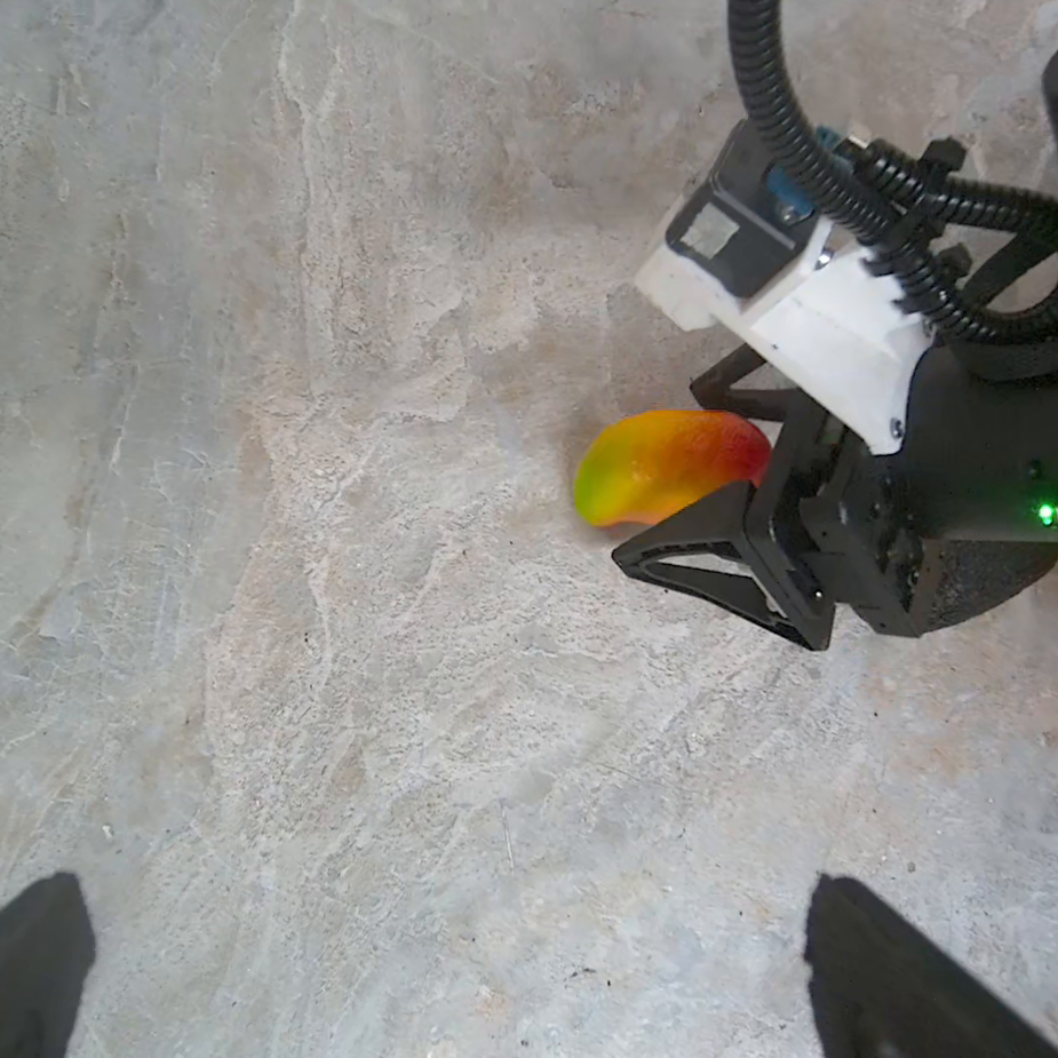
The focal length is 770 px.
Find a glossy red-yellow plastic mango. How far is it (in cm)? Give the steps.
Location: (661, 459)
Edge pixels: (575, 498), (752, 423)
Size in pixels = √((752 − 575)² + (498 − 423)²) = 192 px
Actual size ≈ 7.5 cm
Depth = focal length × actual size ÷ size in pixels = 770 × 7.5 ÷ 192 = 30.1 cm
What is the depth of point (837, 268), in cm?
18.8
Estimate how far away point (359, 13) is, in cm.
37.2
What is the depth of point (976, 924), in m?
0.32
